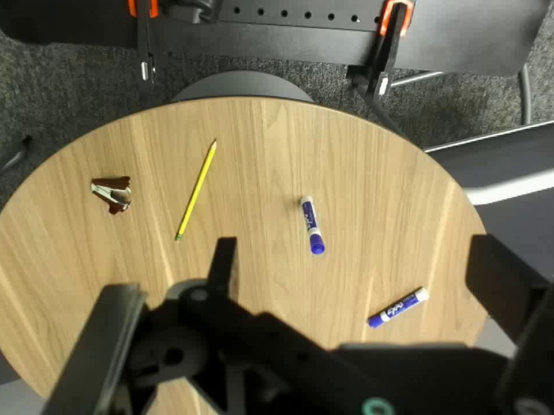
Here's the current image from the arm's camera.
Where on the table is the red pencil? The pencil is yellow, not red; it's left of center.
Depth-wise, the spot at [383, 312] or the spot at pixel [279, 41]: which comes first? The spot at pixel [279, 41].
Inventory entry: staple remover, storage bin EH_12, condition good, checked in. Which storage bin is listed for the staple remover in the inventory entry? The staple remover is listed in storage bin EH_12.
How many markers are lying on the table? Two markers.
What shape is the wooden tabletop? The wooden tabletop is rounded, like a circle or oval.
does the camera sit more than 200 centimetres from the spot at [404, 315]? No.
